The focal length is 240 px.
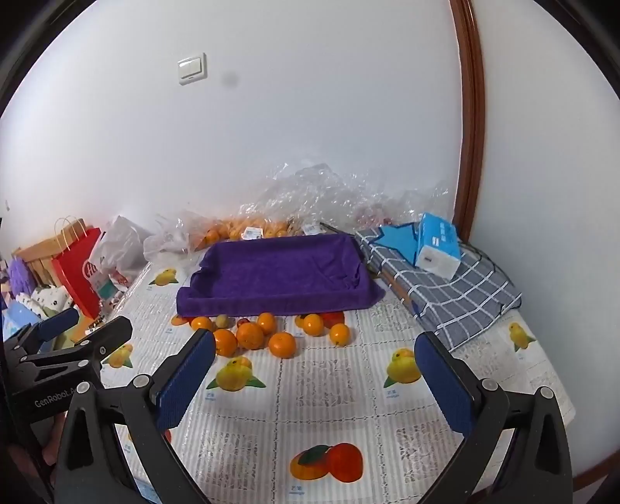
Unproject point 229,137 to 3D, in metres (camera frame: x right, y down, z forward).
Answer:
(-0.236, -0.350, 0.567)

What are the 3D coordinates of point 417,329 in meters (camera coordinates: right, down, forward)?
(0.169, 0.108, 0.358)

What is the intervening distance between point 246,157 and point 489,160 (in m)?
0.702

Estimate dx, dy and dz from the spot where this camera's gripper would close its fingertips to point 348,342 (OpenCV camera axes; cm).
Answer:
(5.0, 8.4, 22.2)

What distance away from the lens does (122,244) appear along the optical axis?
56.2cm

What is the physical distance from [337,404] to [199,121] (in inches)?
28.81

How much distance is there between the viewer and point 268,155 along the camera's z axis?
603 millimetres

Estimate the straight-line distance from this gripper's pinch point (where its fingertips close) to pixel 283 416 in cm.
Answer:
20.2

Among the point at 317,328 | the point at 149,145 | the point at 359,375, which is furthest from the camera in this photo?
the point at 149,145

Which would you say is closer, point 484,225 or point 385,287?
point 385,287

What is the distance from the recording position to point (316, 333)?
1.168ft

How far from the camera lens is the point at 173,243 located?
509 mm

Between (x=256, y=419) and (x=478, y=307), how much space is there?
40.4cm

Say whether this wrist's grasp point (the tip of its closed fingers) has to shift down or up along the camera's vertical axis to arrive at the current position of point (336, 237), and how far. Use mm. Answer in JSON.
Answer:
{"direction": "up", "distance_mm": 99}

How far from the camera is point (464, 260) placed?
1.518 ft

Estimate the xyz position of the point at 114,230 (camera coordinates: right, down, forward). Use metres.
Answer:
(-0.608, -0.100, 0.529)

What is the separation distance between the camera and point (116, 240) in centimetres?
54.2

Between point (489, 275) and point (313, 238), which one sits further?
point (313, 238)

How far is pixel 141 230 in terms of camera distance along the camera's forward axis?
704 mm

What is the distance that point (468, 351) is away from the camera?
30.3 centimetres

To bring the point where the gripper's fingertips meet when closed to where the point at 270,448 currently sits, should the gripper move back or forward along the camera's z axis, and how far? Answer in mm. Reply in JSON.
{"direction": "forward", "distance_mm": 87}

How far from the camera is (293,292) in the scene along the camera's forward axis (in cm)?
44.7

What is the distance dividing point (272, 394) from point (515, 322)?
0.448 metres

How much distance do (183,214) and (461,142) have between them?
0.820 meters

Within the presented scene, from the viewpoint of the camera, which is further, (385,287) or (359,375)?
(385,287)

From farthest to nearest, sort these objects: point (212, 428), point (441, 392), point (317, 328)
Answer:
point (317, 328), point (212, 428), point (441, 392)

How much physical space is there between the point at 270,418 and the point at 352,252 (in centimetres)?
35.2
